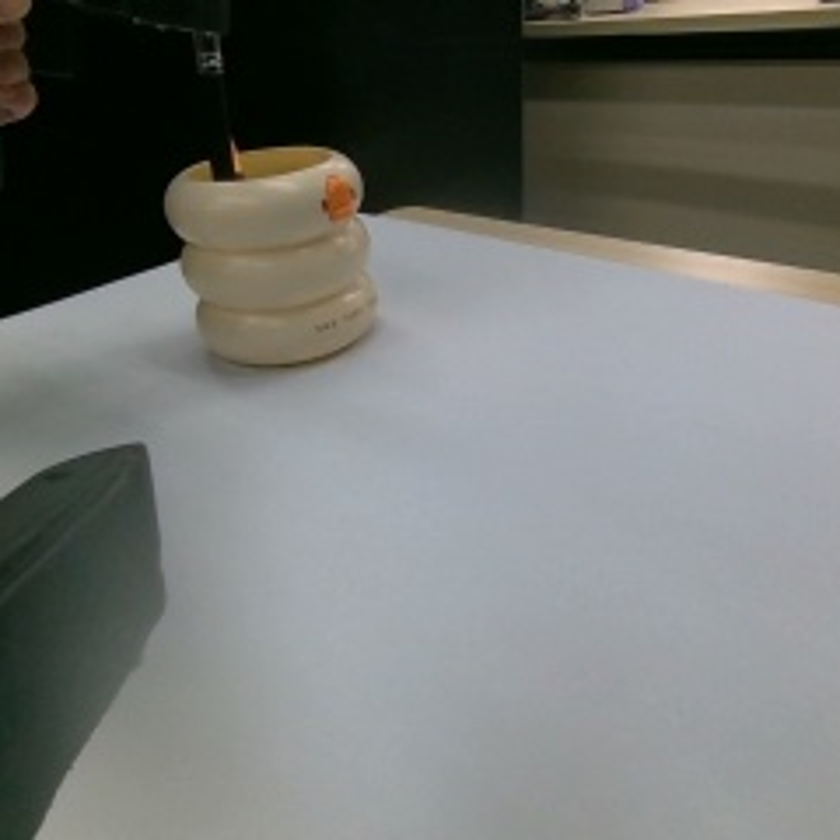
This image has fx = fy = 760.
- What depth would a depth sensor at the camera report for the cream ribbed holder? Report lengths in centimetres. Leave out the unit.
= 36.6
- Would you mind estimating how wide the cream ribbed holder is? Report lengths in centimetres. Leave out the unit.
= 9.8
